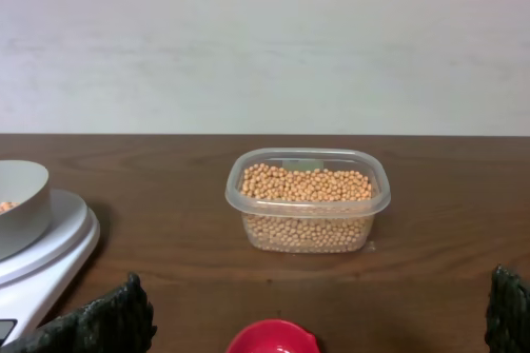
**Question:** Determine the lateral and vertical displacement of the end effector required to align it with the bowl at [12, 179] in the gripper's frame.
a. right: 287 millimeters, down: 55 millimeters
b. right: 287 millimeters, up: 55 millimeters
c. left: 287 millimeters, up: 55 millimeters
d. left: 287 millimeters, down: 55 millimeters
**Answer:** d

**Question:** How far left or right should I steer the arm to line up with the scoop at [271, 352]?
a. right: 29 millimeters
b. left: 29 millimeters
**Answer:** b

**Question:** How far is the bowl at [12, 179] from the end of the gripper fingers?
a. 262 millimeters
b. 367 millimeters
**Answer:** b

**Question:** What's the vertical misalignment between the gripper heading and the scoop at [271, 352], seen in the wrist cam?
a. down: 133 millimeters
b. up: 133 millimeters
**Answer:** a

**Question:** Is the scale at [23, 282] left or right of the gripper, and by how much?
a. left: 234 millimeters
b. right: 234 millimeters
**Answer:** a

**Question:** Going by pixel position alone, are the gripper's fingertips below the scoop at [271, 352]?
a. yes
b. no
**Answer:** b

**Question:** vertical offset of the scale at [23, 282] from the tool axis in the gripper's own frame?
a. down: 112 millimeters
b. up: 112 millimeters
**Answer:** a

